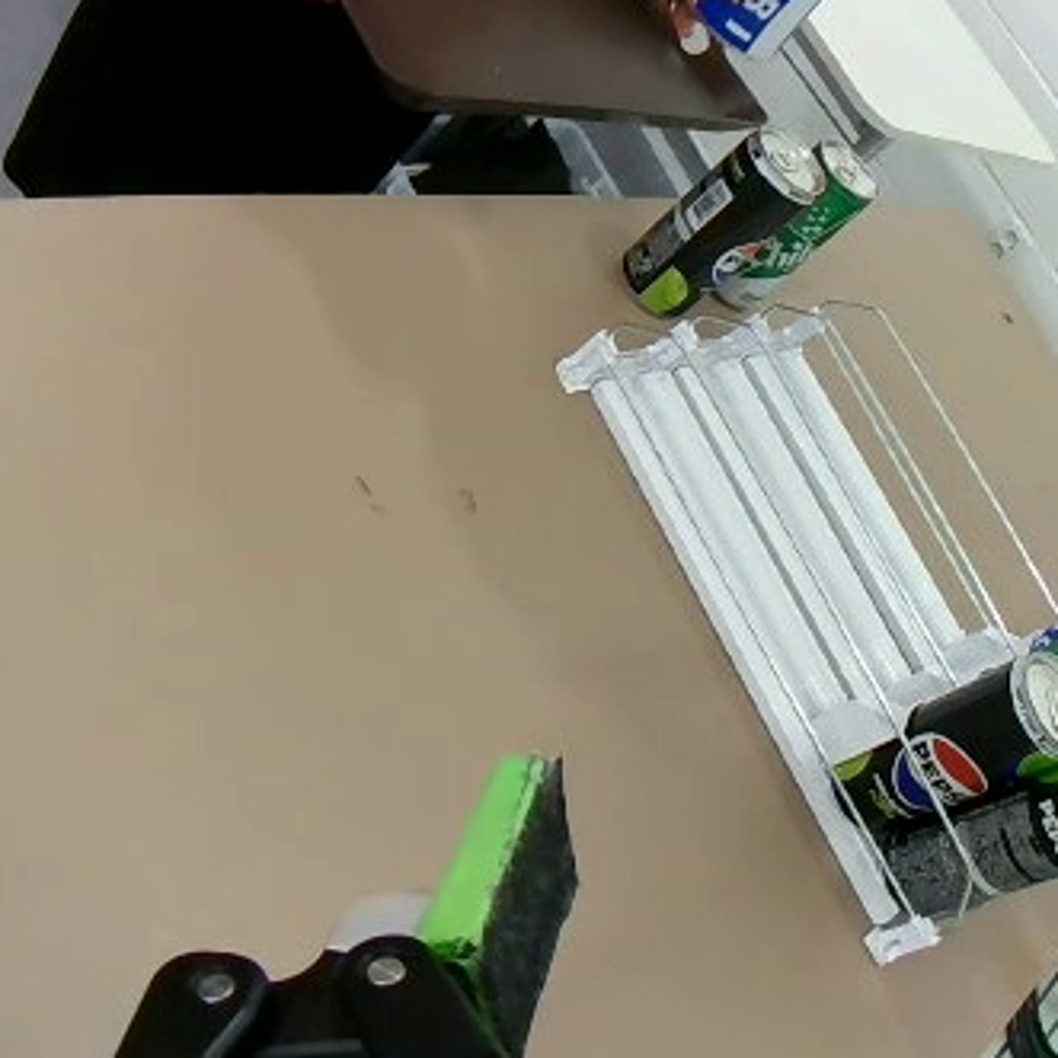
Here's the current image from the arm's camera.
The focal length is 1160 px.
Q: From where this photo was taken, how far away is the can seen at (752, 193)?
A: The distance between the camera and the can seen at (752, 193) comes out to 68.1 centimetres.
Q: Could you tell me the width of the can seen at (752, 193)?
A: For the can seen at (752, 193), the width is 5.2 centimetres.
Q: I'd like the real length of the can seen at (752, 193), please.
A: The longest visible dimension of the can seen at (752, 193) is 13.7 centimetres.
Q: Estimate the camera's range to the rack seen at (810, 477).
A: Along the camera's viewing axis, the rack seen at (810, 477) is 75.1 centimetres out.
